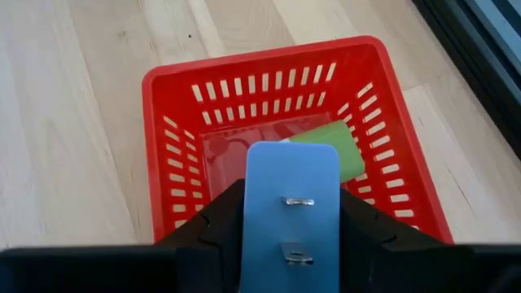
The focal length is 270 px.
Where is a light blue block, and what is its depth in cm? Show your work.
Location: (291, 213)
Endpoints: (243, 217), (339, 217)
Span in the image = 339 - 243 = 96 px
Real span: about 2.9 cm
Depth = focal length * real span / span in the image = 270 * 2.9 / 96 = 8.2 cm
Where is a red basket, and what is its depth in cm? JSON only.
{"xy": [176, 114], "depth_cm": 13.6}
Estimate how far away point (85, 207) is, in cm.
15.8
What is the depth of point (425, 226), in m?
0.110
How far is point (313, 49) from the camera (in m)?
0.123
